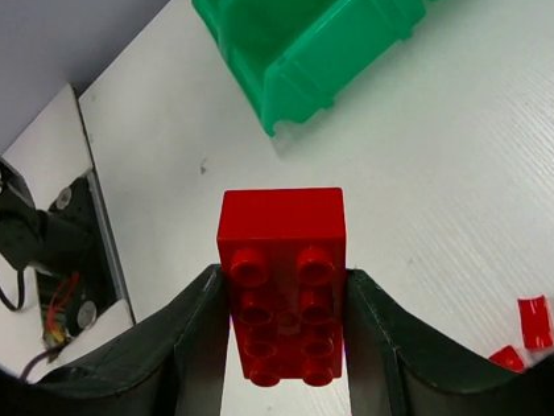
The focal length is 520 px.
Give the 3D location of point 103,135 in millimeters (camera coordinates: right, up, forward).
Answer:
(-223, 93, 670)

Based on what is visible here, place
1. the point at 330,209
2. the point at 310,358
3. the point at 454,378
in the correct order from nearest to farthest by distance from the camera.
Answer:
the point at 454,378
the point at 330,209
the point at 310,358

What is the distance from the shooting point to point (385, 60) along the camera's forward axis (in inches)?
17.67

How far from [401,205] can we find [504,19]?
16.5cm

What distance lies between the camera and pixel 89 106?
0.72 meters

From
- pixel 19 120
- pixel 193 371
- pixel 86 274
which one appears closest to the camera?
pixel 193 371

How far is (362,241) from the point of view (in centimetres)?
40.3

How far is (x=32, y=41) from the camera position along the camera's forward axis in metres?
0.70

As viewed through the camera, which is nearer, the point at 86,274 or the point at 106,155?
the point at 86,274

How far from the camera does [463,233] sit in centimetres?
35.9

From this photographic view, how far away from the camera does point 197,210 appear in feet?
1.71

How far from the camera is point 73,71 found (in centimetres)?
74.9

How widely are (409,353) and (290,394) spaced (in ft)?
1.09

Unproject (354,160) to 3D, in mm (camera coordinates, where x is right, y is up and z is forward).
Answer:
(64, 40, 433)

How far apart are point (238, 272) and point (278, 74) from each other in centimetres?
30.5

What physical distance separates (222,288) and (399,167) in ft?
0.99

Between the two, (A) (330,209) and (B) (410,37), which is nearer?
(A) (330,209)

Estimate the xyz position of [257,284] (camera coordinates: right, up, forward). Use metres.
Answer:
(-0.005, -0.019, 0.131)

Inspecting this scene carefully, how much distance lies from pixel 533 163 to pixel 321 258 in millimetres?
280

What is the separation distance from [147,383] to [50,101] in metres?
0.79

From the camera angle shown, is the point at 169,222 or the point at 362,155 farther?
the point at 169,222

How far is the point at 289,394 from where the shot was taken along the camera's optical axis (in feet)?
1.29

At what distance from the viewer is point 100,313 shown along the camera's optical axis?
1.781 ft
